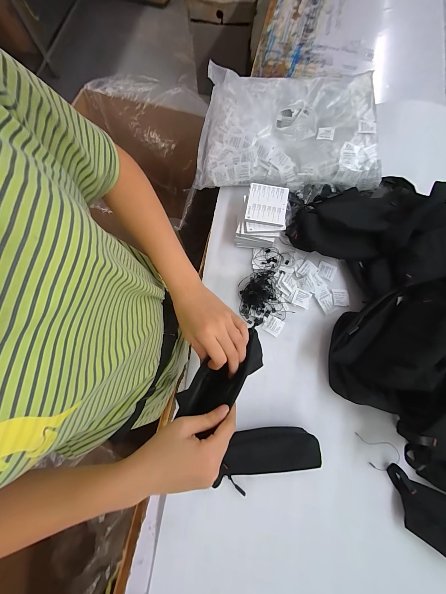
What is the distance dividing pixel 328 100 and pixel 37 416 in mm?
890

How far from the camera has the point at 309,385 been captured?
518 millimetres

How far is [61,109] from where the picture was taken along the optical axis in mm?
234

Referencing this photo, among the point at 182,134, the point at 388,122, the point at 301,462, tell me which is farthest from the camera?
the point at 182,134

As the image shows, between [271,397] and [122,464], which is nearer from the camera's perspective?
[122,464]

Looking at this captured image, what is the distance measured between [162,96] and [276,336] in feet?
3.384

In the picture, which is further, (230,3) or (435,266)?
(230,3)

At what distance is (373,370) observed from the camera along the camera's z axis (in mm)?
430

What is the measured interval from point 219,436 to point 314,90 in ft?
2.865

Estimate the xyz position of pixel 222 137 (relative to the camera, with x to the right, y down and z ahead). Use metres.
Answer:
(-0.002, -0.413, 0.609)

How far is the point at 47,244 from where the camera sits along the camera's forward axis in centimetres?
17.4

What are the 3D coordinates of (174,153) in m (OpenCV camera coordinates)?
(-0.216, -0.645, 1.061)

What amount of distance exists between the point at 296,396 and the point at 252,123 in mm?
663

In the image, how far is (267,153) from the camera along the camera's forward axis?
58.2 cm

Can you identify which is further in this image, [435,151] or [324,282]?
[435,151]

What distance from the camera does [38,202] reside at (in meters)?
0.173

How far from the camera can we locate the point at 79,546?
0.885 metres

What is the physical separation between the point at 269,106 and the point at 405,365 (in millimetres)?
673

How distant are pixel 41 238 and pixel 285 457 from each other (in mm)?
510

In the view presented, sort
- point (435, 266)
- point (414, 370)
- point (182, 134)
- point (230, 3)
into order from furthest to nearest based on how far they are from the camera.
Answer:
point (230, 3), point (182, 134), point (435, 266), point (414, 370)

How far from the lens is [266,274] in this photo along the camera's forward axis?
56.8 centimetres

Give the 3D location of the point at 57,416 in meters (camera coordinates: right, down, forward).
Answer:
(-0.131, 0.094, 0.186)

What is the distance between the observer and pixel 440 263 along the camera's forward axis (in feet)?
1.687
